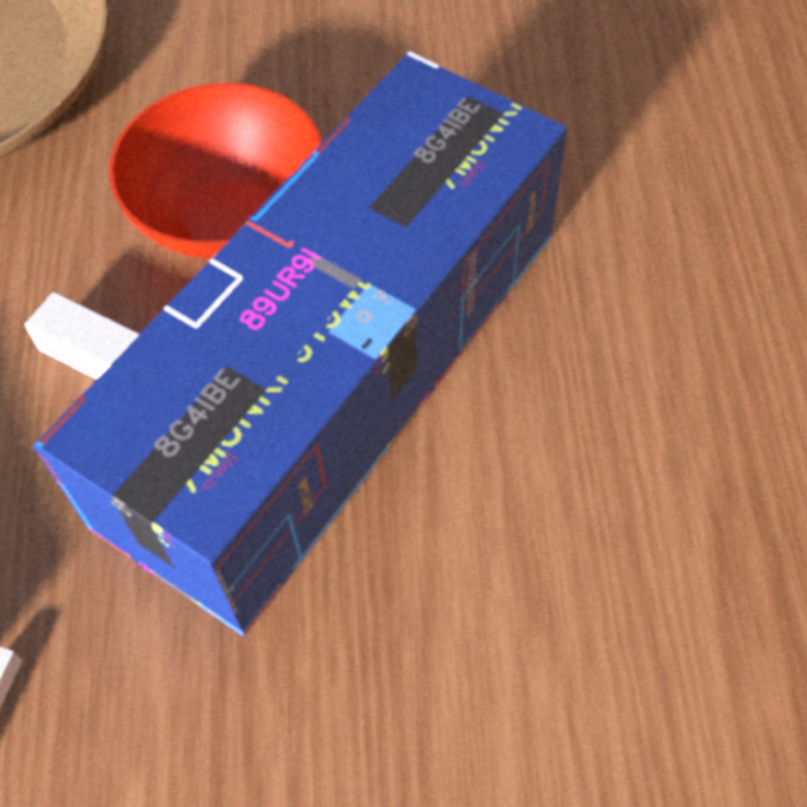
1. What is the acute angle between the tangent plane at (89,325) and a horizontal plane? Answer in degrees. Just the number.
0
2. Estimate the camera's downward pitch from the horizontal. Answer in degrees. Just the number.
60
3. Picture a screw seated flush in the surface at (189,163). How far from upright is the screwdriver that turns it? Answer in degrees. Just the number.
47
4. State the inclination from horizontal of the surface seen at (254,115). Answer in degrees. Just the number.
64
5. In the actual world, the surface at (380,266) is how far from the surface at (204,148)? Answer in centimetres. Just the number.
16.9
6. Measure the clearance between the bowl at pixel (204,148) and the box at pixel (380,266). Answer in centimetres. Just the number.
0.7
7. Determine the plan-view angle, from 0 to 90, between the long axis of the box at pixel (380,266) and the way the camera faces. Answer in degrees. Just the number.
37
